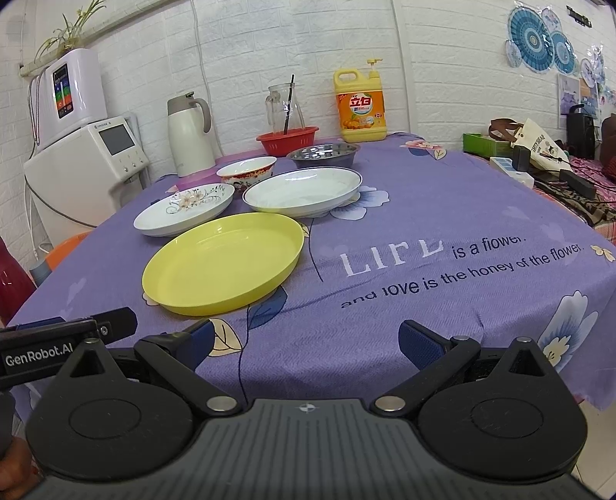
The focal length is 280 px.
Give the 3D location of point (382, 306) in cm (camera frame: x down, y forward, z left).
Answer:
(4.3, 21.3, -5.6)

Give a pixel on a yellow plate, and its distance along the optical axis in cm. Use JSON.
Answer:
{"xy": [223, 262], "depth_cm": 31.1}

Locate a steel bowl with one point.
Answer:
[322, 153]

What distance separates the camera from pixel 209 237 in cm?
36.2

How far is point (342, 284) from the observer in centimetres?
24.5

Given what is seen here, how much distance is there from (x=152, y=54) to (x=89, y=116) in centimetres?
31.4

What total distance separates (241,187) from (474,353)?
459mm

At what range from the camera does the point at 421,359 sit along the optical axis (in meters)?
0.10

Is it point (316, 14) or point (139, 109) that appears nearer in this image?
point (316, 14)

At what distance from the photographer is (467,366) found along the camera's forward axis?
0.07 metres

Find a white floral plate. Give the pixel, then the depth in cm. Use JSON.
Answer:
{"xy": [185, 208], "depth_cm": 49.1}

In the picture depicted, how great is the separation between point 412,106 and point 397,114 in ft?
0.22

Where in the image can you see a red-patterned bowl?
(246, 169)

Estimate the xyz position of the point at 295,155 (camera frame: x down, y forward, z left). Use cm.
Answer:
(-19.7, 57.5, 2.6)

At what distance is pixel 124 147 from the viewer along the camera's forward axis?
0.77 m

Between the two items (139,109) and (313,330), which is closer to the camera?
(313,330)

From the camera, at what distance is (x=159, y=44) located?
2.318 ft

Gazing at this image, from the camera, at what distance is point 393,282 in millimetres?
235

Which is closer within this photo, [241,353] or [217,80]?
[241,353]

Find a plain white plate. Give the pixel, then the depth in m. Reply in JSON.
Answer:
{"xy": [304, 190], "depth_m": 0.456}

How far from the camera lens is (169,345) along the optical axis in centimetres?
8.6

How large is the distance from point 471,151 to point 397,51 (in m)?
0.45
